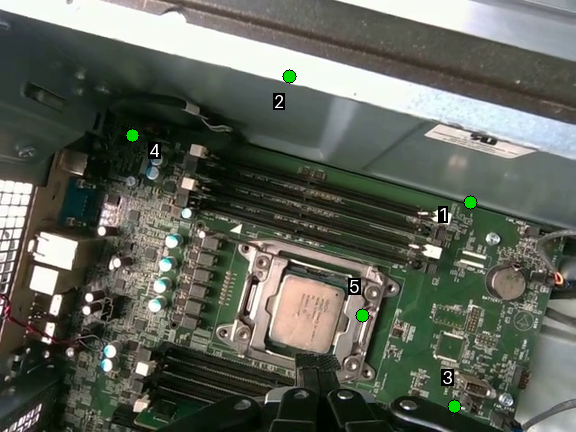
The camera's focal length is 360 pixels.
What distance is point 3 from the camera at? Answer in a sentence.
From the viewpoint of this photo, point 3 is 8.7 in away.
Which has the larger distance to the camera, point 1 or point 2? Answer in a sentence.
Comparing point 1 with point 2, the object at greater depth is point 1.
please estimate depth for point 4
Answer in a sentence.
From the lens, point 4 is about 8.9 in away.
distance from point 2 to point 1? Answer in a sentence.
The distance from point 2 to point 1 is 7.1 in.
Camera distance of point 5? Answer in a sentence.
Point 5 lies at roughly 8.5 in from the camera.
